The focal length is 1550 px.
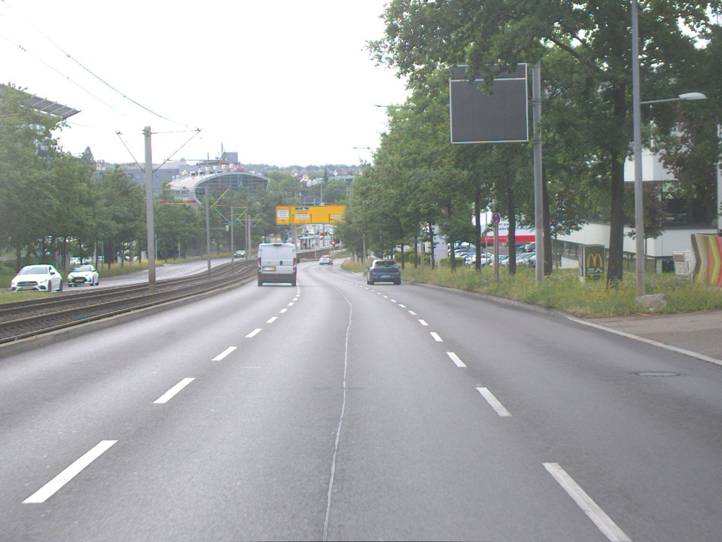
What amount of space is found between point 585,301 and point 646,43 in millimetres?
6264

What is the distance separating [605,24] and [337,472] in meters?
27.8

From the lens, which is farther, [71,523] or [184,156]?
[184,156]

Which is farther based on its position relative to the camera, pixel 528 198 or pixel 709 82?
pixel 528 198

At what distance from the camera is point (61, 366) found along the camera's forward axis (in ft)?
64.3

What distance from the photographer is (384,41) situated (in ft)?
124

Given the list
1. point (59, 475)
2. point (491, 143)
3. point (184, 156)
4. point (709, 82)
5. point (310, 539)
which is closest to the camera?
point (310, 539)

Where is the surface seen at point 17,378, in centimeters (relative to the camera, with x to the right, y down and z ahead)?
(-397, 123, 1785)

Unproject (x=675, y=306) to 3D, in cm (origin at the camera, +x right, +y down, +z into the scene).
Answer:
(664, 75, 3270)

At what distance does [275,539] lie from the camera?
8.05 meters

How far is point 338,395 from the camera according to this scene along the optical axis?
15941mm

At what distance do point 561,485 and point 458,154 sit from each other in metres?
48.3

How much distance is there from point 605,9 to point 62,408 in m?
25.1

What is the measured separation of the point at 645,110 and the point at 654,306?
9825 mm

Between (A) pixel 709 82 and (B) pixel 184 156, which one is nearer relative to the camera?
(A) pixel 709 82

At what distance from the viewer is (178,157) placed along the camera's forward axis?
69.6 meters

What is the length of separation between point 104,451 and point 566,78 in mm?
40351

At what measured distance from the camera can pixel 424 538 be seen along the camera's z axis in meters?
8.21

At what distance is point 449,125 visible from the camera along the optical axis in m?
57.7

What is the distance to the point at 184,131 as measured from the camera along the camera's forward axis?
6993 centimetres

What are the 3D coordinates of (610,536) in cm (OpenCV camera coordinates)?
(132, 140, 822)

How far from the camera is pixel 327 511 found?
8.85m

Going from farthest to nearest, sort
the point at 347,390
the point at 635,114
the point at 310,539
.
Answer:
the point at 635,114 → the point at 347,390 → the point at 310,539
